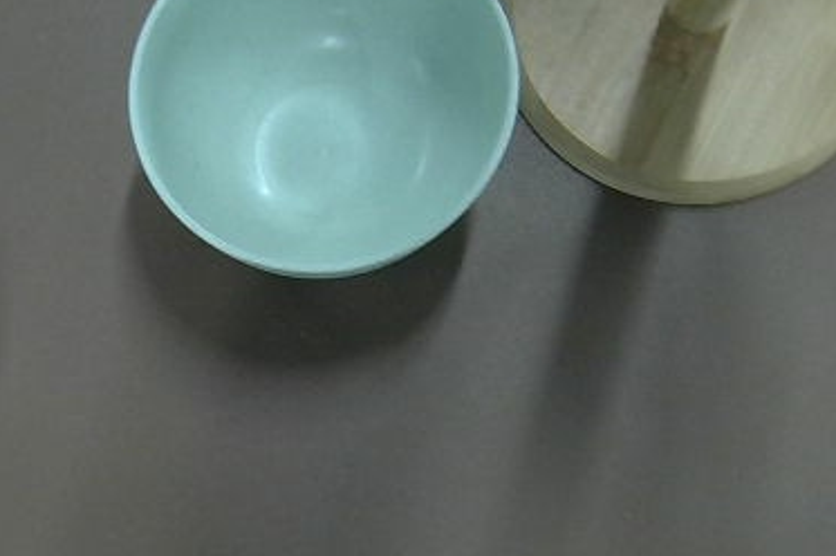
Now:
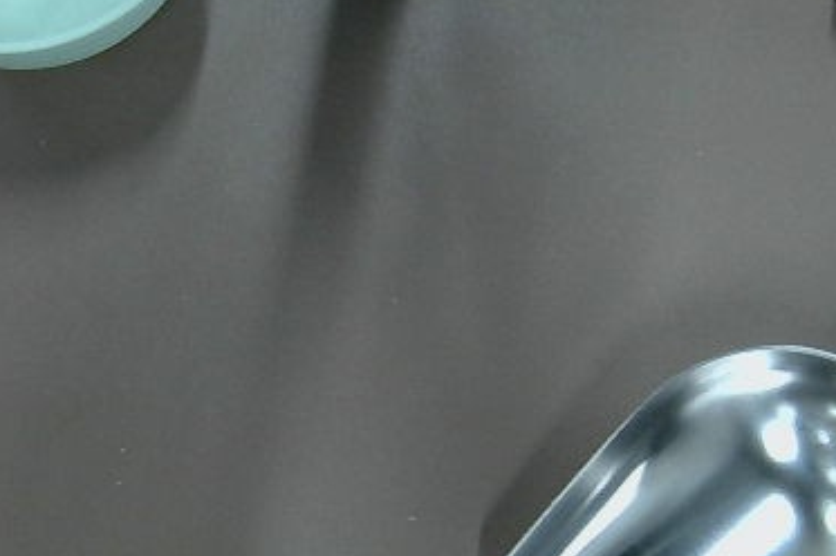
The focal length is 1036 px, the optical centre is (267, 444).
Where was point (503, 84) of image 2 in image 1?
[749, 319]
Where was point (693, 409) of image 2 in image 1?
out of view
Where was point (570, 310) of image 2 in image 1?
[801, 544]
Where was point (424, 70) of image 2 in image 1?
[672, 300]
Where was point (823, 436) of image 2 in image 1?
out of view
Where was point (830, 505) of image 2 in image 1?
out of view
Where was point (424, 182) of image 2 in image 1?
[665, 406]
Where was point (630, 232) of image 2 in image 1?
out of view
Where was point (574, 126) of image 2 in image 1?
[817, 366]
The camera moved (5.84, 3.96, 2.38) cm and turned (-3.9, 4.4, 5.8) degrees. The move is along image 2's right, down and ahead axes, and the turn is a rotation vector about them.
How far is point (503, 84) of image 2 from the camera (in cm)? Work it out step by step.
Same point in image 1: (749, 319)
Lens distortion: small
With the camera's turn undone = (749, 319) rotated by (3.9, -4.4, -5.8) degrees = (642, 209)
Shift in x = 642 - 503 = 139 px
Pixels from centre = 642 - 267 = 375 px
Depth = (focal length * move right - pixels from centre * move ahead) / shift = (1036 * 5.84 - 375 * 2.38) / 139 = (6050.24 - 892.5) / 139 = 5157.74 / 139 = 37.1 cm
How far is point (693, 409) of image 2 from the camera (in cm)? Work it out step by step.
Same point in image 1: out of view, so can't triangulate
Depth by eye ≈ 33.8 cm
